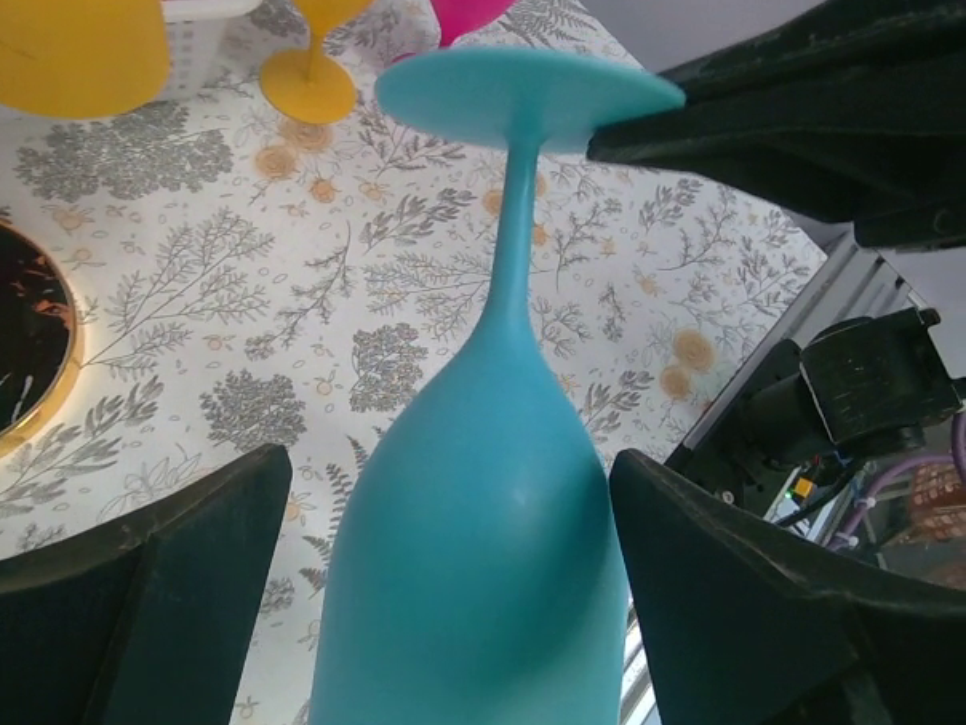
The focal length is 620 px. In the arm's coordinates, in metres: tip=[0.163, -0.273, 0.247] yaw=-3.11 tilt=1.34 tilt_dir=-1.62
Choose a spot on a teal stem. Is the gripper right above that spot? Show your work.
Teal stem: pixel (506, 308)
Spot straight below the gripper: (441, 462)
Error right in the image ≈ 0.010 m
Error up in the image ≈ 0.036 m
Image right, in the arm's axes = (cos(yaw), sin(yaw)) = (cos(-3.11), sin(-3.11)) = (-1.000, -0.032)
Image up, in the arm's axes = (-sin(yaw), cos(yaw)) = (0.032, -1.000)
Move = error right × image right + error up × image up = 0.010 × (-1.000, -0.032) + 0.036 × (0.032, -1.000) = (-0.009, -0.036) m
Target = tip + move = (0.163, -0.273) + (-0.009, -0.036) = (0.154, -0.309) m
Length of the move = √((-0.009)² + (-0.036)²) = 0.037 m
Lined up (within 0.02 m)? 0.037 ≥ 0.02, so no
